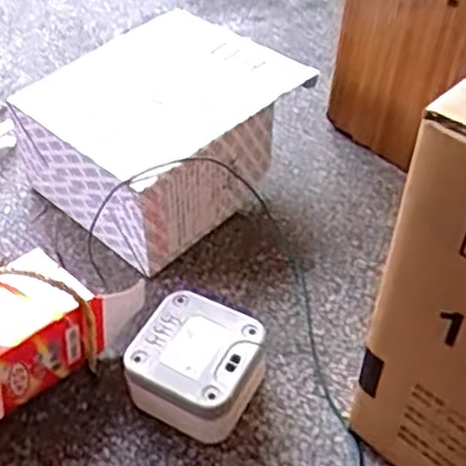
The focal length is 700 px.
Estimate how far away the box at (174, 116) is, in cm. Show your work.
Endpoints: (228, 28), (75, 222)
Actual span ≈ 20.1 cm
Span in pixels = √((228 − 75)² + (222 − 28)²) = 247 px
Distance from the camera = focal length × actual span / span in pixels = 700 × 20.1 / 247 = 57.0 cm
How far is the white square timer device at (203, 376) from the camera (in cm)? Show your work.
Endpoints: (138, 332), (254, 394)
Actual span ≈ 8.3 cm
Span in pixels = √((254 − 138)² + (394 − 332)²) = 132 px
Distance from the camera = focal length × actual span / span in pixels = 700 × 8.3 / 132 = 44.0 cm
